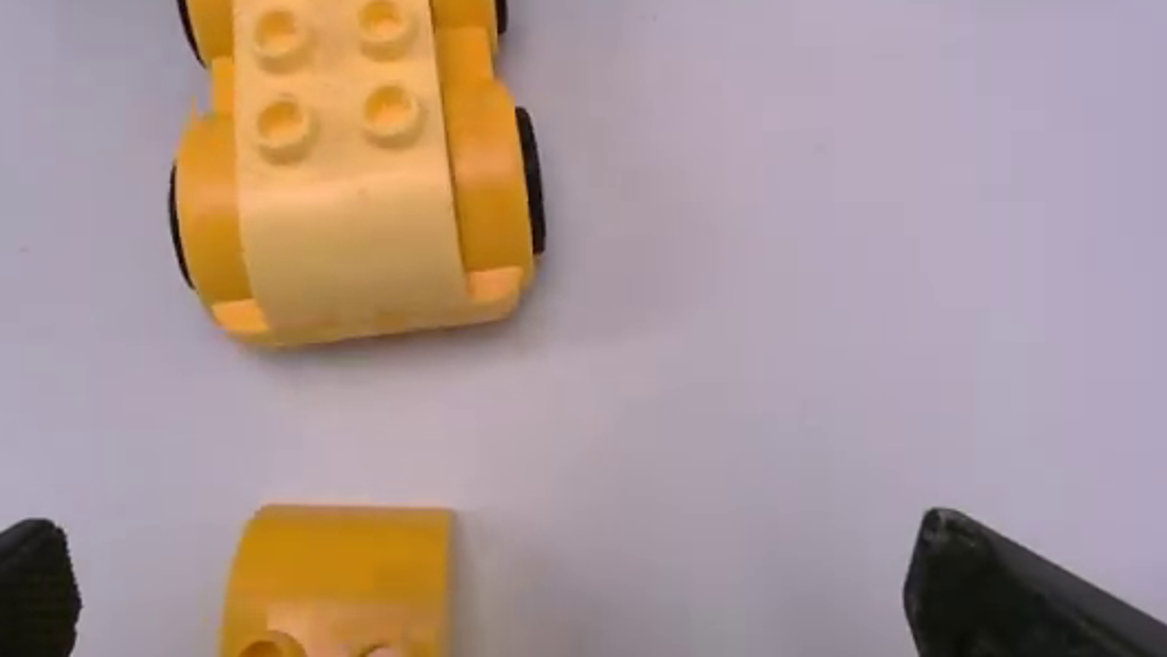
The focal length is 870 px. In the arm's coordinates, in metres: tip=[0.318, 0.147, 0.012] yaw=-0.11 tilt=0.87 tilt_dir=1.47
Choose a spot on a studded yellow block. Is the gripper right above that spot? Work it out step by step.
Studded yellow block: at (334, 644)
Where the gripper would land: (495, 587)
Offset right in the picture: about -0.022 m
Offset up in the picture: about -0.008 m
Picture right, in the arm's axes = (cos(yaw), sin(yaw)) = (cos(-0.11), sin(-0.11)) = (0.994, -0.110)
Picture up, in the arm's axes = (-sin(yaw), cos(yaw)) = (0.110, 0.994)
Move = offset right * picture right + offset up * picture up = -0.022 * (0.994, -0.110) + (-0.008) * (0.110, 0.994) = (-0.023, -0.006) m
New position = tip + move = (0.318, 0.147) + (-0.023, -0.006) = (0.295, 0.141) m
Distance to move = sqrt((-0.023)^2 + (-0.006)^2) = 0.024 m
Lined up (within 0.02 m)? 0.024 >= 0.02, so no
